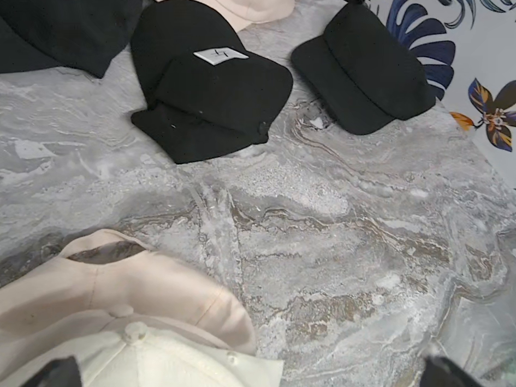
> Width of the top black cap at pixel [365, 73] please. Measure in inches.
7.2 in
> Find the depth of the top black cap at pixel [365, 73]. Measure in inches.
22.0 in
